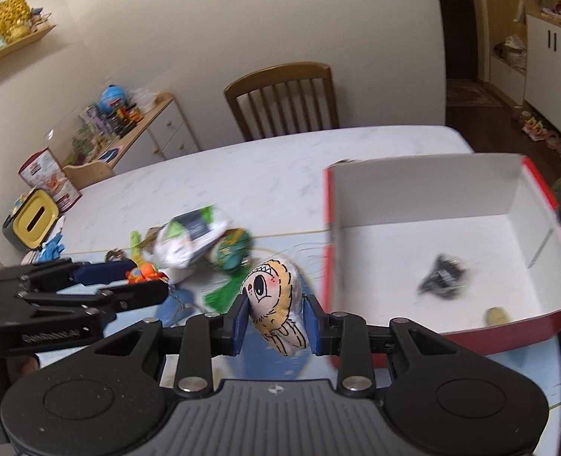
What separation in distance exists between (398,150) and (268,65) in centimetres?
86.4

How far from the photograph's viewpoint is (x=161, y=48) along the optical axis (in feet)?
3.33

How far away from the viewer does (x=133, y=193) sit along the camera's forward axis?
66.3 centimetres

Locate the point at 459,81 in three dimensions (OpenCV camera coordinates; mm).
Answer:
(1886, -1554, 2212)

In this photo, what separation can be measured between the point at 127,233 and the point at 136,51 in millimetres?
1036

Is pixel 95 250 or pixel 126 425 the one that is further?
pixel 95 250

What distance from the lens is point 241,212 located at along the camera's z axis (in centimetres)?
48.7

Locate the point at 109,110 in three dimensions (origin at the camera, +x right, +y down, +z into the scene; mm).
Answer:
(-810, -568, 1071)

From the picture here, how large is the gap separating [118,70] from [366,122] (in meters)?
1.28

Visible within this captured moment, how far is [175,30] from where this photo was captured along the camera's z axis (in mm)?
952

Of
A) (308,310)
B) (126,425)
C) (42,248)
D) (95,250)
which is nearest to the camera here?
(126,425)

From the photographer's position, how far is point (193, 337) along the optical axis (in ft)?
0.25

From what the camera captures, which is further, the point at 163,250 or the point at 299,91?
the point at 299,91

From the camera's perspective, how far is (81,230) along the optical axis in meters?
0.63

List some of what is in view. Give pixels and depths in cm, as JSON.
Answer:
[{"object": "red box", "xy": [420, 247], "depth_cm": 34.0}, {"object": "worktop", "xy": [262, 169], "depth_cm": 55.9}, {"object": "plush doll", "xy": [276, 301], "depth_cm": 13.1}]

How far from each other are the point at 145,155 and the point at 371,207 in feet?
3.08

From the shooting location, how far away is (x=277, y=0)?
85.7cm

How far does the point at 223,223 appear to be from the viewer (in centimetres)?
40.0
